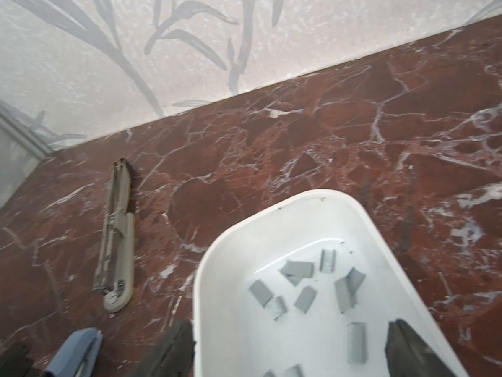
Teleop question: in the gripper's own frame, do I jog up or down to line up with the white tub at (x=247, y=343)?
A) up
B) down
B
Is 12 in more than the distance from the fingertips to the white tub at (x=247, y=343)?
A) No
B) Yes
B
